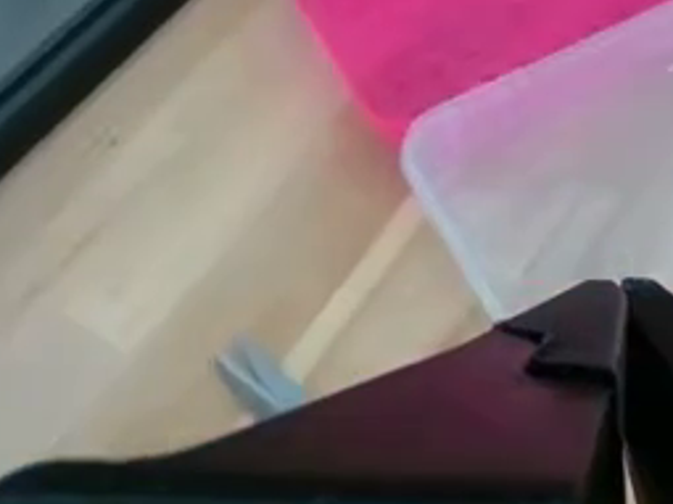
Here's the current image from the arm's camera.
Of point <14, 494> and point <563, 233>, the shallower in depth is point <14, 494>.
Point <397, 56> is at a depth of 0.358m.
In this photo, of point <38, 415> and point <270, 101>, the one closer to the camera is point <38, 415>.
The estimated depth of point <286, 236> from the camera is 0.330m.
